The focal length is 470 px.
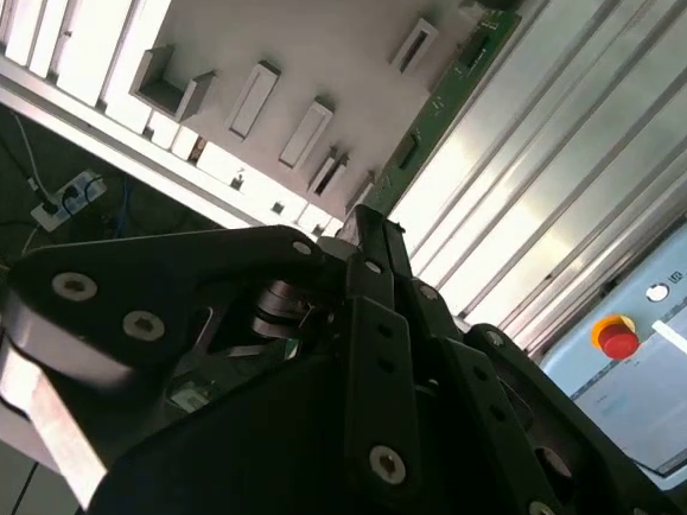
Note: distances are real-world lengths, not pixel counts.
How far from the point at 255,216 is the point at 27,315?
0.344 metres

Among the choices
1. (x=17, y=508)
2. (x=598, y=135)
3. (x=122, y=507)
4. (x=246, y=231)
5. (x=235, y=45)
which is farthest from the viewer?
(x=17, y=508)

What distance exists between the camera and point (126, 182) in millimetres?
1265

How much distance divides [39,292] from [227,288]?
36mm

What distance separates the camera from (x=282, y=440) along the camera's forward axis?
6.9cm

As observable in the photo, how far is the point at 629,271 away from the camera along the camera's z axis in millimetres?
394

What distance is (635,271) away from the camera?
385 mm

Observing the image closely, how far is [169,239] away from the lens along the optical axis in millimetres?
95

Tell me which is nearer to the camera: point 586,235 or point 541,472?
point 541,472

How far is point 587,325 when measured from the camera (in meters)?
0.407

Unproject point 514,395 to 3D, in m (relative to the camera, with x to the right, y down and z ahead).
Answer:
(0.040, 0.033, 0.110)

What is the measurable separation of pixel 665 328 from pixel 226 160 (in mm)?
399

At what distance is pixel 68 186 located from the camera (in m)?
1.265

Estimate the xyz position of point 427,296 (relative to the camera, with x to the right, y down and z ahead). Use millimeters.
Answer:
(23, 11, 129)

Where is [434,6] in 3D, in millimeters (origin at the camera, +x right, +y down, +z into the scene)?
(62, -170, 319)

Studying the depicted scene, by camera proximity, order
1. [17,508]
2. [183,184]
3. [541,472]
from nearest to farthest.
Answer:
[541,472]
[183,184]
[17,508]

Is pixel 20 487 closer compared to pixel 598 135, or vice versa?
pixel 598 135

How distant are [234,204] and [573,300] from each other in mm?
318

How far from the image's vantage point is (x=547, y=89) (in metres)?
0.347

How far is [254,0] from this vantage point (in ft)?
1.052

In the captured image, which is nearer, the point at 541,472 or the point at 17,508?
the point at 541,472

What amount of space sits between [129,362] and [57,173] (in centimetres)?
143.8

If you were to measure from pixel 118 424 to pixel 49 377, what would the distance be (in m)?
0.013
